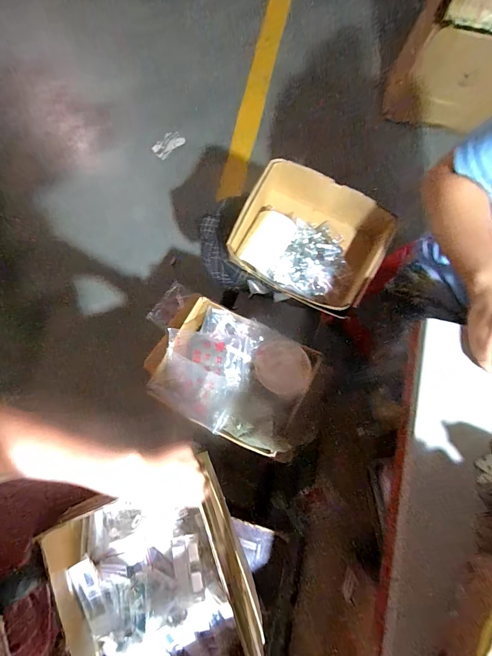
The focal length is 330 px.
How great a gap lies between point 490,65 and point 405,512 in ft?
5.551

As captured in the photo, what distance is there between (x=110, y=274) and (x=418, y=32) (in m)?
1.531

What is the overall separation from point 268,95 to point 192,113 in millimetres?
517

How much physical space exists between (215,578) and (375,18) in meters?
1.952

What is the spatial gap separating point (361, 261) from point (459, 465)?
439mm

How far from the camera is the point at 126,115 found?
4.852 ft

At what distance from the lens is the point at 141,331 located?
4.358 ft

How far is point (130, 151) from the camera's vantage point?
1501mm

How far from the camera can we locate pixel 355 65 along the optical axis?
155.3 cm

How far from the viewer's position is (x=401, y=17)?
4.682 feet

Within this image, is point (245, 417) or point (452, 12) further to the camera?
point (452, 12)

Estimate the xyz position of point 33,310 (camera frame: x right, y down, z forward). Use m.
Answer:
(-0.906, -0.069, 1.367)

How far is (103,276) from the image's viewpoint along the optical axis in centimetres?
142.8

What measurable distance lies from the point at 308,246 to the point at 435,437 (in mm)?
458

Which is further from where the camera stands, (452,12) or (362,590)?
(452,12)

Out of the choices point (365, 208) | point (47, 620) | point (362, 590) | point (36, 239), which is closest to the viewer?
point (47, 620)

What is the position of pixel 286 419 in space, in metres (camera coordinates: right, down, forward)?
(0.079, 0.185, 0.636)

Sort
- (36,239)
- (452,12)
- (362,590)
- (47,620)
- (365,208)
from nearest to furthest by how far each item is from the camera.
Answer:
1. (47,620)
2. (362,590)
3. (365,208)
4. (452,12)
5. (36,239)

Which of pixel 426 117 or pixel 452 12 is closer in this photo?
pixel 452 12

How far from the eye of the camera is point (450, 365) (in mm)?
458

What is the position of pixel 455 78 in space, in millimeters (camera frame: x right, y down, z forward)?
(825, -976, 1392)

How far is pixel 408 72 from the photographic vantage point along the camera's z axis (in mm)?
1461

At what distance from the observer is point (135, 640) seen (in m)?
0.438
